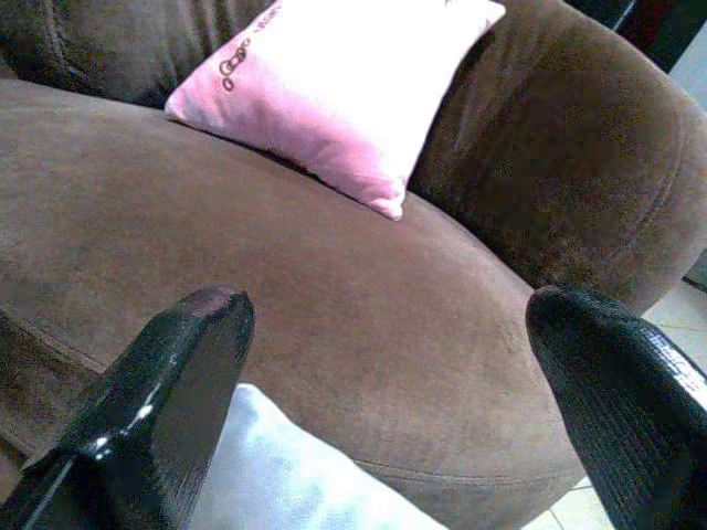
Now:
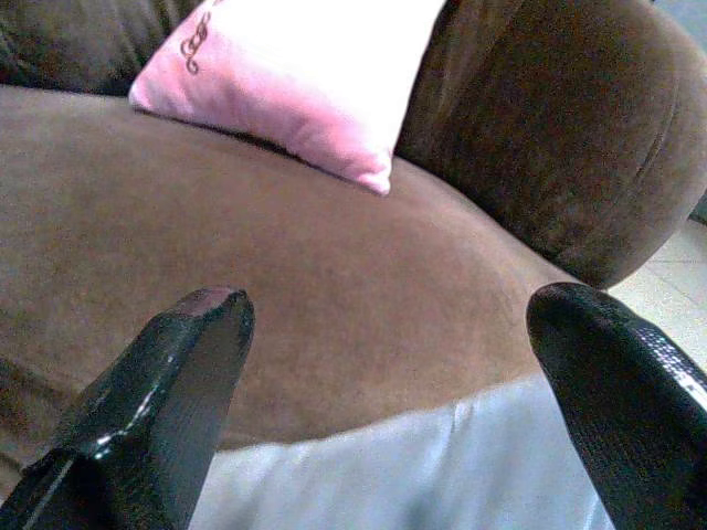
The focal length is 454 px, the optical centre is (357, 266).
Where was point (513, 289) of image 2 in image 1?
[514, 320]
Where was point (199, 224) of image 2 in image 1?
[219, 223]
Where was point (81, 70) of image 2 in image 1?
[124, 80]
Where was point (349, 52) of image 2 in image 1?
[375, 85]
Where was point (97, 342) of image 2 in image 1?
[111, 319]
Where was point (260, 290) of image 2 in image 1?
[271, 289]
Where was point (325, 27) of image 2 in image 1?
[354, 60]
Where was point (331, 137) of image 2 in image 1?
[351, 161]
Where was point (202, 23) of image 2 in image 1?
[242, 47]
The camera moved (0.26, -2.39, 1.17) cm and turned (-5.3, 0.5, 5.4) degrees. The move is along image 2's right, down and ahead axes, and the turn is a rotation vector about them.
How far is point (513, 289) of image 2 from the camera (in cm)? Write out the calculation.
In image 1: (514, 320)
Lens distortion: small
With the camera's turn undone = (514, 320) rotated by (5.3, -0.5, -5.4) degrees = (511, 263)
Parallax in y = 263 − 289 = -26 px
Pixels from centre = 263 − 266 = -3 px
Depth = (focal length × move down − pixels from centre × move ahead) ÷ parallax = (454 × (-2.39) − (-3) × 1.17) ÷ (-26) = (-1085.06 − (-3.51)) ÷ (-26) = -1081.55 ÷ (-26) = 41.6 cm
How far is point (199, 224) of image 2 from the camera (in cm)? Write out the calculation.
In image 1: (219, 223)
Lens distortion: small
With the camera's turn undone = (219, 223) rotated by (5.3, -0.5, -5.4) degrees = (208, 194)
Parallax in y = 194 − 224 = -30 px
Pixels from centre = 194 − 266 = -72 px
Depth = (focal length × move down − pixels from centre × move ahead) ÷ parallax = (454 × (-2.39) − (-72) × 1.17) ÷ (-30) = (-1085.06 − (-84.24)) ÷ (-30) = -1000.82 ÷ (-30) = 33.4 cm
